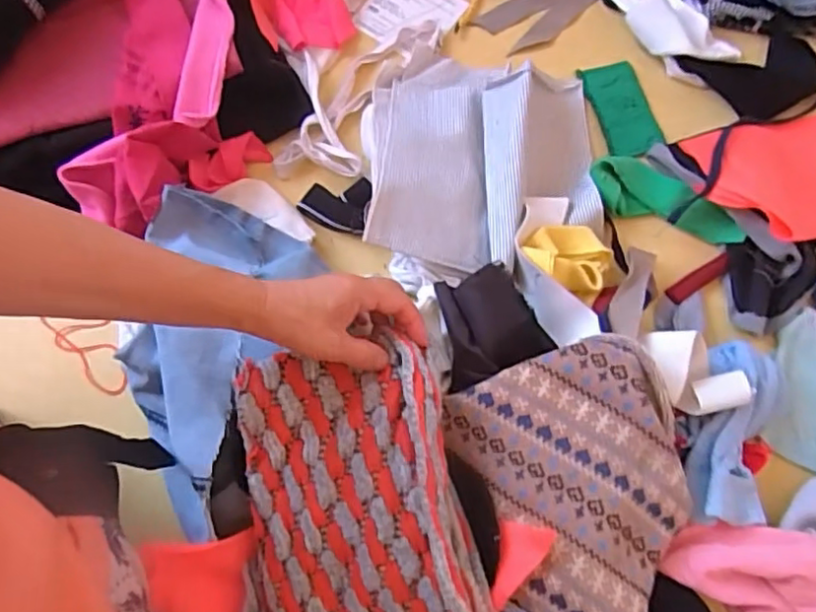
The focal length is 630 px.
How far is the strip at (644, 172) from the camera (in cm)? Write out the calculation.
Edge pixels: (596, 68), (717, 247)
Physical size ≈ 20.4 cm
Size in the image = √((717 − 596)² + (247 − 68)²) = 216 px
Depth = focal length × physical size / size in the image = 630 × 20.4 / 216 = 59.5 cm
